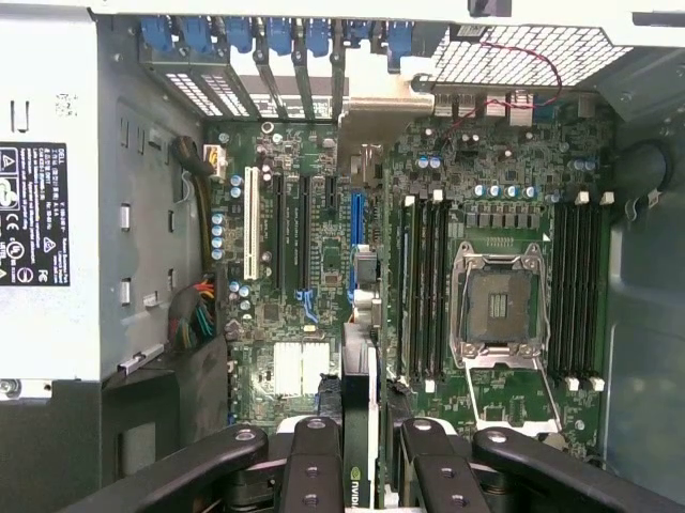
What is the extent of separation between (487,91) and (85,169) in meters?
0.263

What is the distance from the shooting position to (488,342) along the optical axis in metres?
0.340

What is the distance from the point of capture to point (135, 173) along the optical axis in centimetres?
22.5

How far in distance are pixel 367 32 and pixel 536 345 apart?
0.880 feet

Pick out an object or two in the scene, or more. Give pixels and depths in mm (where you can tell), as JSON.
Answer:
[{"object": "gpu", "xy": [359, 486]}, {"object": "motherboard", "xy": [503, 410], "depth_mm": 347}]

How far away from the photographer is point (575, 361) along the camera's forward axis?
1.121 feet

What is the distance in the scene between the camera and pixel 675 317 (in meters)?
0.277

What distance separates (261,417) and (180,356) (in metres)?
0.122

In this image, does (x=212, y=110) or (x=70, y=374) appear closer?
(x=70, y=374)

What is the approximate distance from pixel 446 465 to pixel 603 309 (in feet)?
1.056

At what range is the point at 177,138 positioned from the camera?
0.271 meters

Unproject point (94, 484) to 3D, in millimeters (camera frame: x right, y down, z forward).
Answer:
(-114, 104, 193)

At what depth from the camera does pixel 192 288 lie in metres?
0.284

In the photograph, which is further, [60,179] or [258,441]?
[60,179]

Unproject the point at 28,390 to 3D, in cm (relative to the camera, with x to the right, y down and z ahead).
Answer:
(-14.5, 6.0, 19.2)

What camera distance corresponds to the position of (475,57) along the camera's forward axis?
0.253 metres

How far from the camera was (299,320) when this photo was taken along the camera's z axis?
0.338 m
